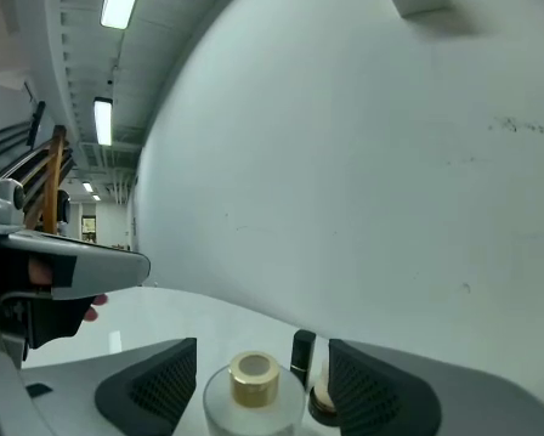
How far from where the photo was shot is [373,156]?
247 millimetres

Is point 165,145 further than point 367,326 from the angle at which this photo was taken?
Yes

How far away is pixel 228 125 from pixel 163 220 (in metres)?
0.86

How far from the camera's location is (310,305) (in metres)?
0.30

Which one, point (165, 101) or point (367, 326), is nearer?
point (367, 326)

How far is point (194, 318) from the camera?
0.31m

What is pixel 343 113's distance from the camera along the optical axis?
28.1cm

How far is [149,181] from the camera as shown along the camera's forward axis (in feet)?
5.38

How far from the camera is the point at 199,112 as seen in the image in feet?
2.43

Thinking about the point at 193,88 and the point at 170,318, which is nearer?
the point at 170,318

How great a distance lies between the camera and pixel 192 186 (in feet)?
2.36

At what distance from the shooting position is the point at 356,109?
0.870 ft

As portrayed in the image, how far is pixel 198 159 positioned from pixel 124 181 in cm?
438.8

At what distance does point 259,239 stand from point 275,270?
0.08 metres

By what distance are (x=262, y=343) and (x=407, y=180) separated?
313 mm

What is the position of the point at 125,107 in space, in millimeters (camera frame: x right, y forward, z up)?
(-1954, 1966, 1617)

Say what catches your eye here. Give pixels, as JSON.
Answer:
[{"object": "small container", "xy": [254, 426]}]

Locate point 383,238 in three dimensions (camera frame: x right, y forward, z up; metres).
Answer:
(0.150, 0.230, -0.024)
